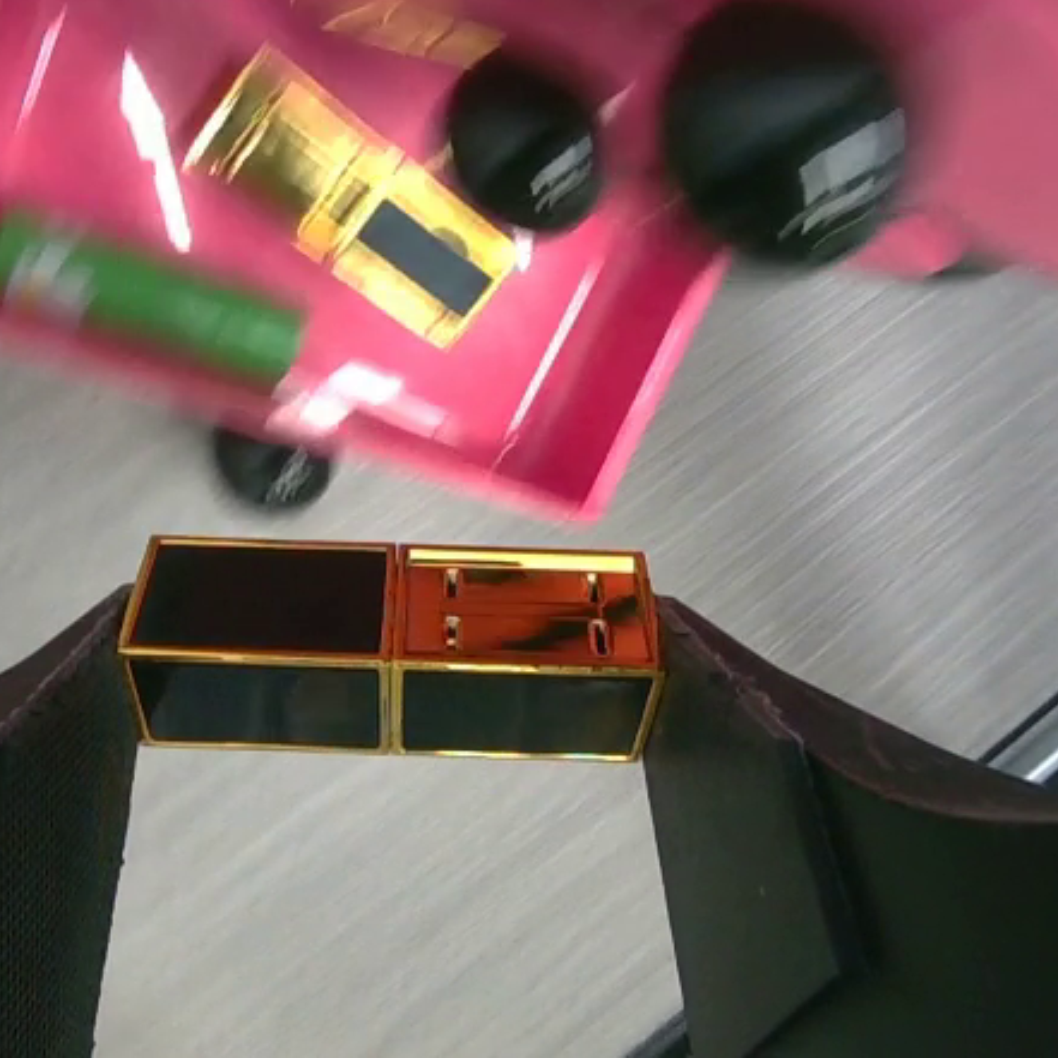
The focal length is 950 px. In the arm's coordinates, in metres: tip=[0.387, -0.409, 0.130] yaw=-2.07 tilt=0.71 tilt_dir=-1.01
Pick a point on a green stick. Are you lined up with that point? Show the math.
Green stick: at (145, 308)
Going straight down, the gripper lands at: (405, 602)
Error right in the image ≈ -0.026 m
Error up in the image ≈ 0.041 m
Image right, in the arm's axes = (cos(yaw), sin(yaw)) = (cos(-2.07), sin(-2.07)) = (-0.479, -0.878)
Image up, in the arm's axes = (-sin(yaw), cos(yaw)) = (0.878, -0.479)
Move = error right × image right + error up × image up = -0.026 × (-0.479, -0.878) + 0.041 × (0.878, -0.479) = (0.048, 0.003) m
Goal = tip + move = (0.387, -0.409) + (0.048, 0.003) = (0.435, -0.406) m
Length of the move = √(0.048² + 0.003²) = 0.048 m
Lined up (within 0.02 m)? 0.048 ≥ 0.02, so no
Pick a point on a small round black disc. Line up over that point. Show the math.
Small round black disc: at (272, 466)
Going straight down, the gripper lands at: (405, 602)
Error right in the image ≈ -0.002 m
Error up in the image ≈ 0.007 m
Image right, in the arm's axes = (cos(yaw), sin(yaw)) = (cos(-2.07), sin(-2.07)) = (-0.479, -0.878)
Image up, in the arm's axes = (-sin(yaw), cos(yaw)) = (0.878, -0.479)
Move = error right × image right + error up × image up = -0.002 × (-0.479, -0.878) + 0.007 × (0.878, -0.479) = (0.007, -0.002) m
Goal = tip + move = (0.387, -0.409) + (0.007, -0.002) = (0.394, -0.411) m
Length of the move = √(0.007² + (-0.002)²) = 0.007 m
Lined up before the move (within 0.02 m)? 0.007 < 0.02, so yes
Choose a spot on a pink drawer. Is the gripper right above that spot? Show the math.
Pink drawer: at (89, 51)
Going straight down, the gripper lands at: (405, 602)
Error right in the image ≈ -0.032 m
Error up in the image ≈ 0.094 m
Image right, in the arm's axes = (cos(yaw), sin(yaw)) = (cos(-2.07), sin(-2.07)) = (-0.479, -0.878)
Image up, in the arm's axes = (-sin(yaw), cos(yaw)) = (0.878, -0.479)
Move = error right × image right + error up × image up = -0.032 × (-0.479, -0.878) + 0.094 × (0.878, -0.479) = (0.098, -0.017) m
Goal = tip + move = (0.387, -0.409) + (0.098, -0.017) = (0.485, -0.426) m
Length of the move = √(0.098² + (-0.017)²) = 0.099 m
Lined up (within 0.02 m)? 0.099 ≥ 0.02, so no
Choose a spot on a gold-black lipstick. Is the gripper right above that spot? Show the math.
Gold-black lipstick: at (389, 651)
Going straight down, the gripper lands at: (405, 602)
Error right in the image ≈ -0.011 m
Error up in the image ≈ 0.004 m
Image right, in the arm's axes = (cos(yaw), sin(yaw)) = (cos(-2.07), sin(-2.07)) = (-0.479, -0.878)
Image up, in the arm's axes = (-sin(yaw), cos(yaw)) = (0.878, -0.479)
Move = error right × image right + error up × image up = -0.011 × (-0.479, -0.878) + 0.004 × (0.878, -0.479) = (0.009, 0.008) m
Goal = tip + move = (0.387, -0.409) + (0.009, 0.008) = (0.396, -0.401) m
Length of the move = √(0.009² + 0.008²) = 0.012 m
Lined up (within 0.02 m)? 0.012 < 0.02, so yes
